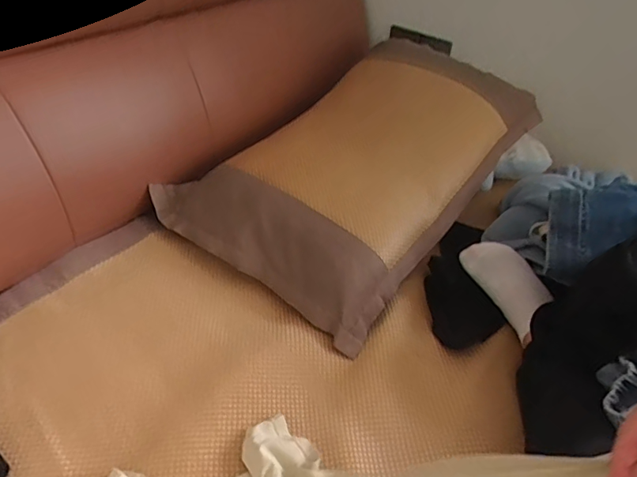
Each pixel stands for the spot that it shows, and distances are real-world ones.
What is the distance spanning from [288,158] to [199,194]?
16.3cm

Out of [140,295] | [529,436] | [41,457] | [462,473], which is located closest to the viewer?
[462,473]

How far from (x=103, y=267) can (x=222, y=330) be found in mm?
239

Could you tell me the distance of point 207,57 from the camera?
1.06 m

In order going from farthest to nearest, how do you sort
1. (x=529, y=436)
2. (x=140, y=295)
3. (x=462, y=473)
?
1. (x=140, y=295)
2. (x=529, y=436)
3. (x=462, y=473)

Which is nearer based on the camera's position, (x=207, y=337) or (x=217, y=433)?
(x=217, y=433)

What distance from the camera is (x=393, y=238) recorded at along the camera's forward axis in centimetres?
75.0

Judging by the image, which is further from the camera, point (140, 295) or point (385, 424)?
point (140, 295)

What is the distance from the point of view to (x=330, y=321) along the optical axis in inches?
27.00

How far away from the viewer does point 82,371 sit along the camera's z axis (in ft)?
2.05

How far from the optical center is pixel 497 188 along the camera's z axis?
96.7cm

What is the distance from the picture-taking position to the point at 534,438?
0.60m

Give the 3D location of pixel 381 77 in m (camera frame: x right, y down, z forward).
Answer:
(0.118, -0.301, 0.894)

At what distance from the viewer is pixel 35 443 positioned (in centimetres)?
55.6

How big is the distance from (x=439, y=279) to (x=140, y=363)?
0.47 meters

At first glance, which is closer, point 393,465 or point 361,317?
point 393,465

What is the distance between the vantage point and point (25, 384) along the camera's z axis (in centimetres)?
60.5

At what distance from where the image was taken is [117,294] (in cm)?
72.4

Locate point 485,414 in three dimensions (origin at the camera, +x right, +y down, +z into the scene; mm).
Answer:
(214, 225, 610)

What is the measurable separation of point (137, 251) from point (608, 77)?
30.31 inches

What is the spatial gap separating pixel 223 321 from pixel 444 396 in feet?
1.06

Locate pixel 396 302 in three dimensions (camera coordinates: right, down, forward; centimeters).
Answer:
(11.8, 9.7, 72.6)
